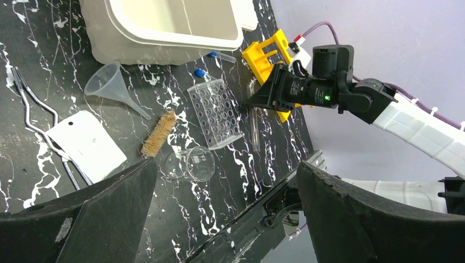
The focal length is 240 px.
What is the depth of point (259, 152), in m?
0.609
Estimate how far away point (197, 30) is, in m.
0.440
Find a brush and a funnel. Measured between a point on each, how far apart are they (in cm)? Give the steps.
Brush: pixel (154, 142), depth ≈ 38.3 cm
Funnel: pixel (112, 89), depth ≈ 33.2 cm
Difference in the image plane ≈ 8.9 cm
Depth difference = 38.3 − 33.2 = 5.1 cm
Total distance = √(difference in the image plane² + depth difference²) = √(8.9² + 5.1²) = 10.3 cm
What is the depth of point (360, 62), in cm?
69.6
